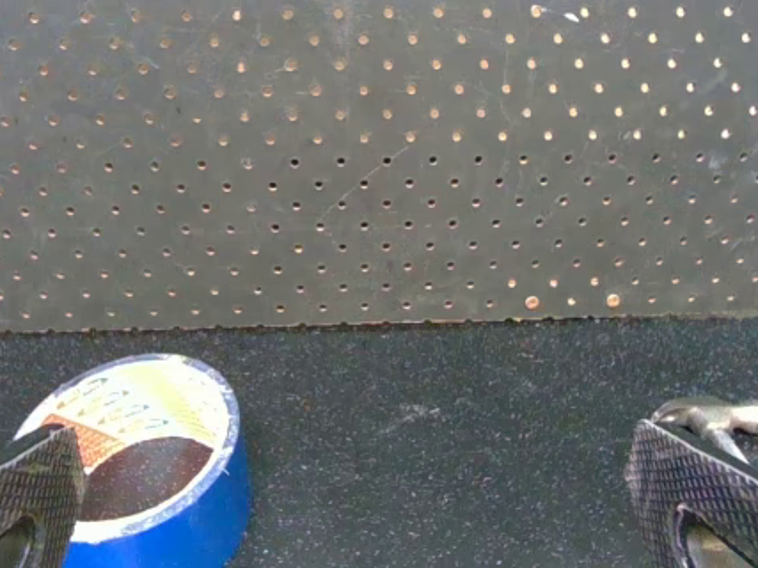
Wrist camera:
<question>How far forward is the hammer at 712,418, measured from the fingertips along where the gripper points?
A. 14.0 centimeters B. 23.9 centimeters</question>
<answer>A</answer>
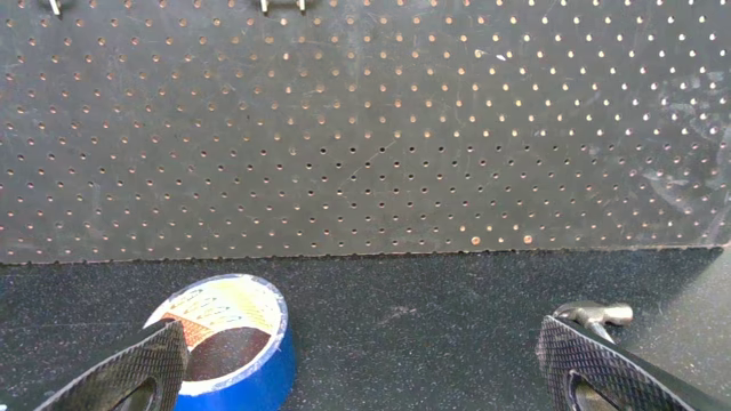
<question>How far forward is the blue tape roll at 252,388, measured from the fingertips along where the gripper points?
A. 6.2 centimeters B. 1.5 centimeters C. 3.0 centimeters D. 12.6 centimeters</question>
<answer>A</answer>
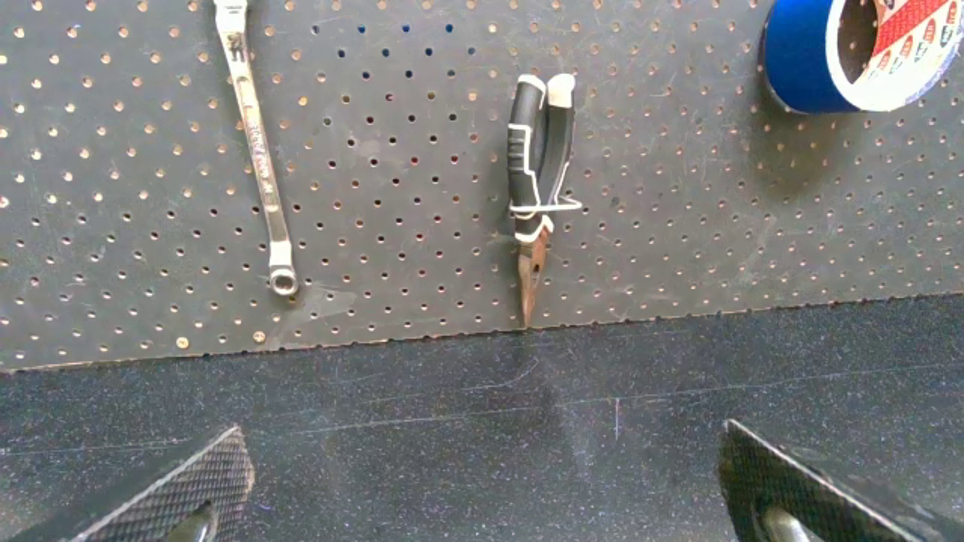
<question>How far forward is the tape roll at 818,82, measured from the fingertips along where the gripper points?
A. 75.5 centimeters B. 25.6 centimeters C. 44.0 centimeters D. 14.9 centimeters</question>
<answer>B</answer>
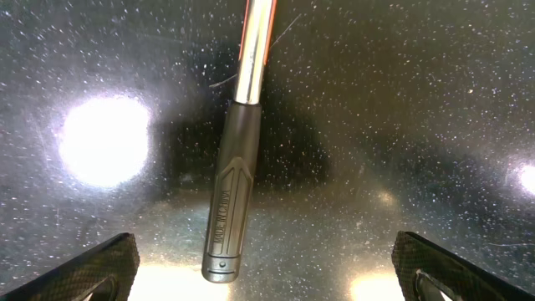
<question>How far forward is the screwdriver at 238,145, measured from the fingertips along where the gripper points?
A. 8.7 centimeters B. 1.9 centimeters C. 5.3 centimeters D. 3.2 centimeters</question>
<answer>B</answer>
